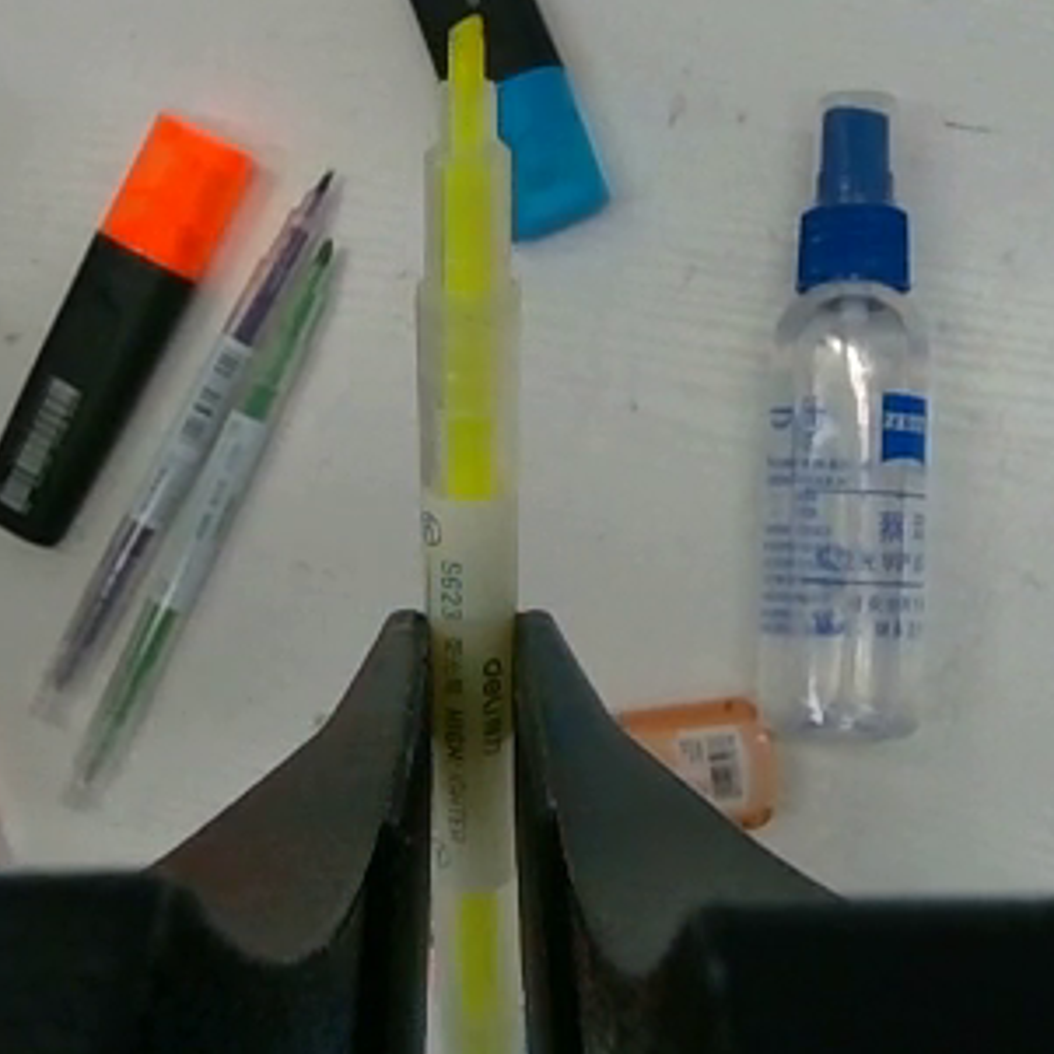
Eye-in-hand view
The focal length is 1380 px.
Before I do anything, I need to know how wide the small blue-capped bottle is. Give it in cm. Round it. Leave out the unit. 3
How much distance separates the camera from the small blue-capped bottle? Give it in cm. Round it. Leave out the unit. 27
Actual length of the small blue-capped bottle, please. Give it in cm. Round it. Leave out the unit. 13
